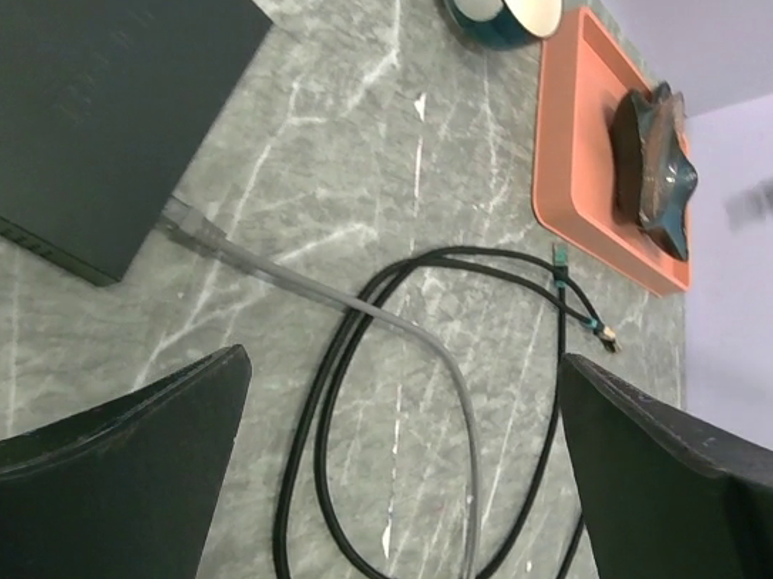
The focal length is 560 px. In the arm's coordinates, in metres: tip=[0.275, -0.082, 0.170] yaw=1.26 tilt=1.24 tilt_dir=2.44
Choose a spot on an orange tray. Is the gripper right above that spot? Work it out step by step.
Orange tray: at (584, 221)
Where the gripper would land: (149, 372)
Gap right in the image ≈ 0.363 m
Gap up in the image ≈ 0.155 m
Image right, in the arm's axes = (cos(yaw), sin(yaw)) = (cos(1.26), sin(1.26)) = (0.306, 0.952)
Image up, in the arm's axes = (-sin(yaw), cos(yaw)) = (-0.952, 0.306)
Move = gap right × image right + gap up × image up = 0.363 × (0.306, 0.952) + 0.155 × (-0.952, 0.306) = (-0.036, 0.393) m
Target = tip + move = (0.275, -0.082) + (-0.036, 0.393) = (0.239, 0.311) m
Distance to move = √((-0.036)² + 0.393²) = 0.395 m
Lined up (within 0.02 m)? 0.395 ≥ 0.02, so no
